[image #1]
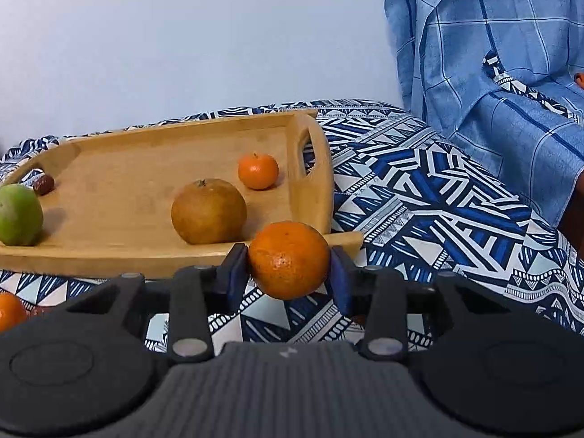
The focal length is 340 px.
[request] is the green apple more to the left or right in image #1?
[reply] left
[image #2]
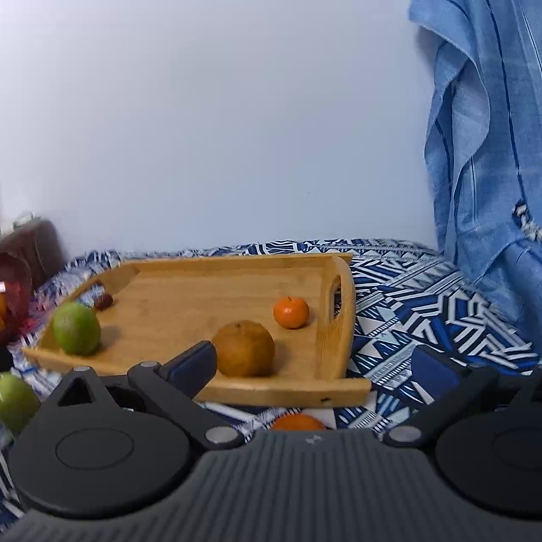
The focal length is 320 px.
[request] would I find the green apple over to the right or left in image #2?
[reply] left
